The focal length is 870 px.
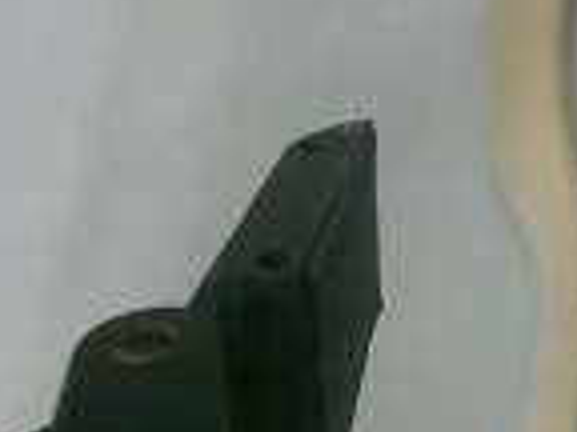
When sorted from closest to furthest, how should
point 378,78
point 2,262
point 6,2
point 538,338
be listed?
1. point 538,338
2. point 378,78
3. point 2,262
4. point 6,2

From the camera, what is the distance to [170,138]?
223 mm

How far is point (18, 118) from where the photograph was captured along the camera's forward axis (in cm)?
25.6

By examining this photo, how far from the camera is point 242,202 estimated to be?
205mm

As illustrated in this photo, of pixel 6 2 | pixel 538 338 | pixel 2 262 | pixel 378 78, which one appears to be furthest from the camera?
pixel 6 2

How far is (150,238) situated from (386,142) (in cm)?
6.4

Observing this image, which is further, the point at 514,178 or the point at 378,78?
the point at 378,78

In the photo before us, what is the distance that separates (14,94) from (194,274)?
8.9 cm

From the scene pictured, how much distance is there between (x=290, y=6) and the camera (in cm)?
21.3

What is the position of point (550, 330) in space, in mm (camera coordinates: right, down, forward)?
(48, 21, 156)

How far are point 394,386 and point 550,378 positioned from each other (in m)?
0.032

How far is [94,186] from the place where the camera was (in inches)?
9.16

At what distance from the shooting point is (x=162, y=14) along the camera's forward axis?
0.776 feet

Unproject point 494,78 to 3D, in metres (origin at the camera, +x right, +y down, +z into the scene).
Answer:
(0.043, -0.029, 0.175)

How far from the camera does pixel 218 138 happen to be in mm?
214

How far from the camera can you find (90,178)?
0.768 ft

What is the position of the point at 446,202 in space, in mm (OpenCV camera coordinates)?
(32, -3, 175)

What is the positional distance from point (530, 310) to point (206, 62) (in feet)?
0.353

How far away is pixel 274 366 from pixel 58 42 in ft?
0.666

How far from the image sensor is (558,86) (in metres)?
0.165

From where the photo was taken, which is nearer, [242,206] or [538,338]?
[538,338]

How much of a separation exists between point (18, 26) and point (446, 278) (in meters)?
0.159
